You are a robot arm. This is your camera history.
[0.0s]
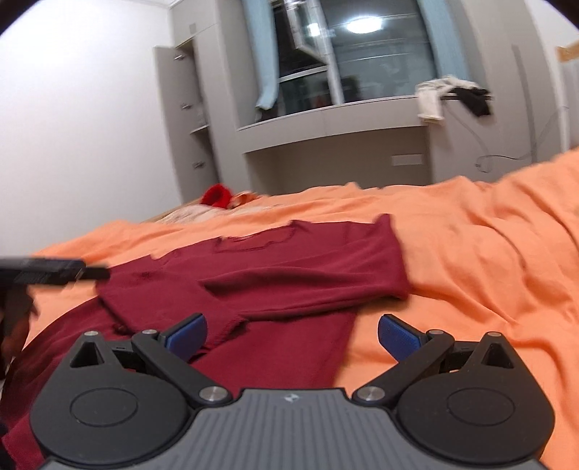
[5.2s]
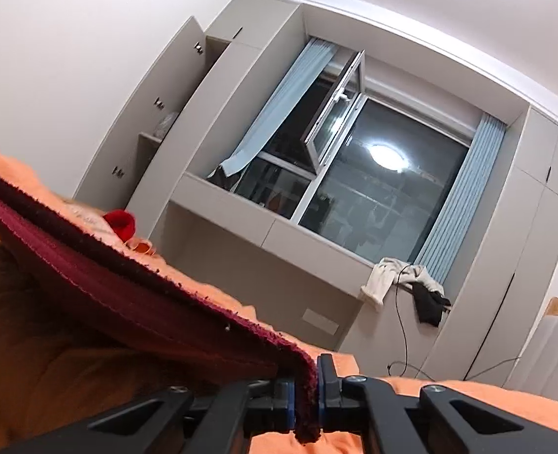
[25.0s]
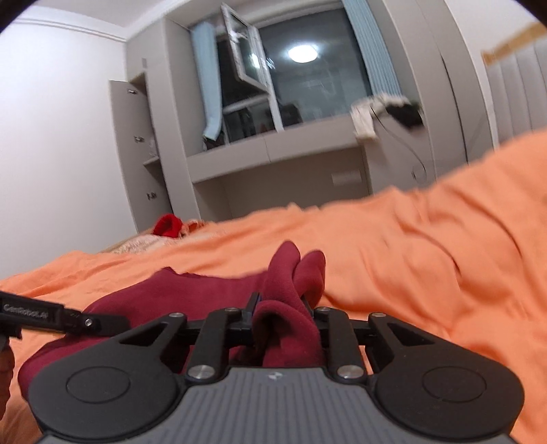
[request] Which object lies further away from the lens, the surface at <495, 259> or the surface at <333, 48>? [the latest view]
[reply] surface at <333, 48>
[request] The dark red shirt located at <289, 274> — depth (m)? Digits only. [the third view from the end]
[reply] 0.30
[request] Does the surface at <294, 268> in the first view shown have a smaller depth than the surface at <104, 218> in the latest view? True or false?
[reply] True
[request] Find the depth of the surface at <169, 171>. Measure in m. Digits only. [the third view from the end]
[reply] 1.98
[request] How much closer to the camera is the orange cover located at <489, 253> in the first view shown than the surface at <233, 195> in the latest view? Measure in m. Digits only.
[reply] 2.22
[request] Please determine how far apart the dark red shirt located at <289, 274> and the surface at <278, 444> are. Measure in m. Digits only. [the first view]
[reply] 0.25
